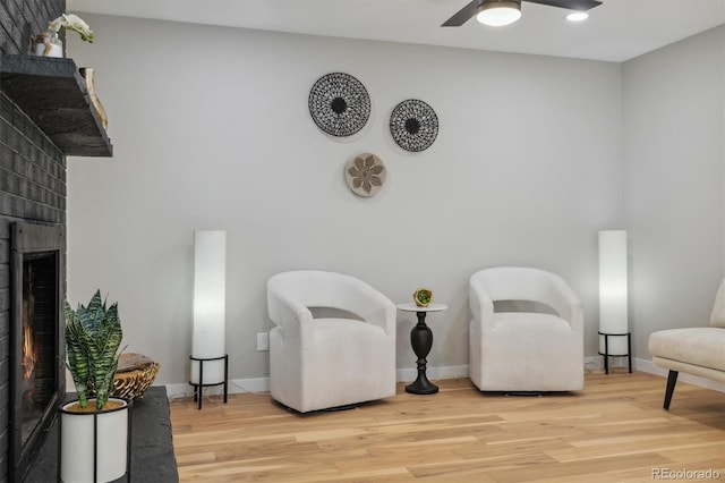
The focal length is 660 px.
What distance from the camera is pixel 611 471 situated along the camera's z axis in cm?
295

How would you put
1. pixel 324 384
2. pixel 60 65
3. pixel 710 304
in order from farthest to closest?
pixel 710 304, pixel 324 384, pixel 60 65

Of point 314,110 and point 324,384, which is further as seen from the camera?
point 314,110

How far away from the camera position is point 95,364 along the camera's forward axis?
1985mm

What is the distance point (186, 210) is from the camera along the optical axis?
440 centimetres

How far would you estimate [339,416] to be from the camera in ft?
12.8

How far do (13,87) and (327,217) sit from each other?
303 cm

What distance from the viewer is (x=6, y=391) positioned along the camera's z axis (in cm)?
181

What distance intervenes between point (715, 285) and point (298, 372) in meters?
2.94

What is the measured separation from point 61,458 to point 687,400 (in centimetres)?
376

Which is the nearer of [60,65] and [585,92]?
[60,65]

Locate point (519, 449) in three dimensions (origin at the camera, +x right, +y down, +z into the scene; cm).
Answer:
(77, 102, 326)

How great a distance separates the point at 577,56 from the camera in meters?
5.25

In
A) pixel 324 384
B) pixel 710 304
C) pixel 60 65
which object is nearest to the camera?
pixel 60 65

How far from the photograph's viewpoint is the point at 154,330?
14.2ft

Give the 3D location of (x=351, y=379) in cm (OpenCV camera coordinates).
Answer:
(-6, 83, 400)

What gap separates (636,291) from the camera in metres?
5.27

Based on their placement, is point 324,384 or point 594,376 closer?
point 324,384

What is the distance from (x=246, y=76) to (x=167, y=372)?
80.9 inches

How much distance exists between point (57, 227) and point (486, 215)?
328 centimetres

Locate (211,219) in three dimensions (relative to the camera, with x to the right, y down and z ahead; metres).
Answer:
(-1.02, -0.15, 4.45)

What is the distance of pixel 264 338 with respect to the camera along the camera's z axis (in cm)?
454

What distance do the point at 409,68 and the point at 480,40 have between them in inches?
21.7
